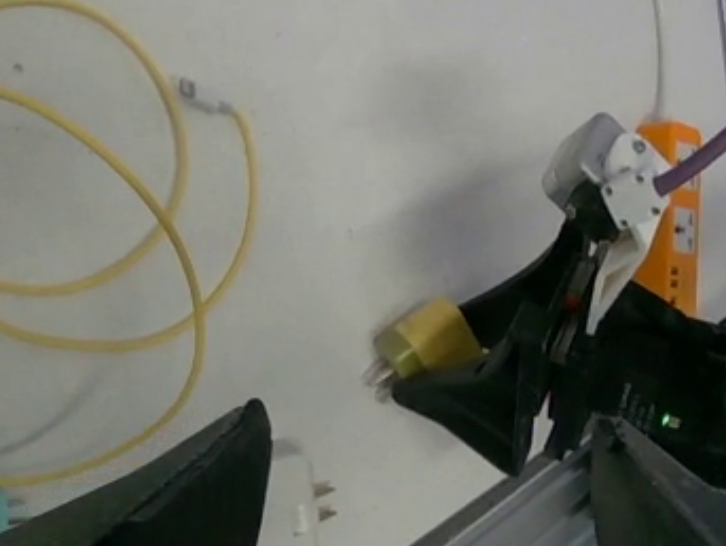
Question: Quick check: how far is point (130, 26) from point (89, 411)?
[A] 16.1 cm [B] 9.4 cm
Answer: A

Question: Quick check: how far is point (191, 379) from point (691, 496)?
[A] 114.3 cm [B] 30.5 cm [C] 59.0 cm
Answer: B

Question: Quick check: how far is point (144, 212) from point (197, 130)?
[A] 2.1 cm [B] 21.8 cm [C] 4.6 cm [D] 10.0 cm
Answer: C

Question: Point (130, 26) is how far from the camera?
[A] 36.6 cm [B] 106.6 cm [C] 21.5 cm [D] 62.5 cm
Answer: A

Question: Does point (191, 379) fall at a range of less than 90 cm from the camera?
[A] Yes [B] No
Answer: A

